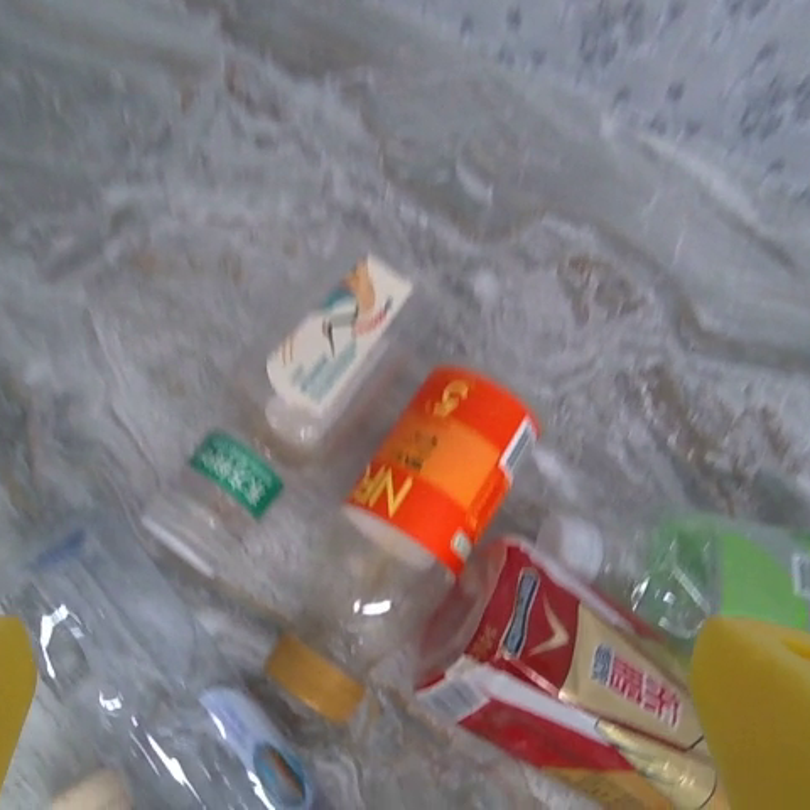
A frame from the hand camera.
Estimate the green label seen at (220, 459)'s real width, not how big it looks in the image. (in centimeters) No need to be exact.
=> It measures about 2 centimetres.
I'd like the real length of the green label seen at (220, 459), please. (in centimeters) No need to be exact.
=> I make the green label seen at (220, 459) about 4 centimetres.
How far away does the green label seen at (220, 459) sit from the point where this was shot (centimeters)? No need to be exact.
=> It's 27 centimetres away.
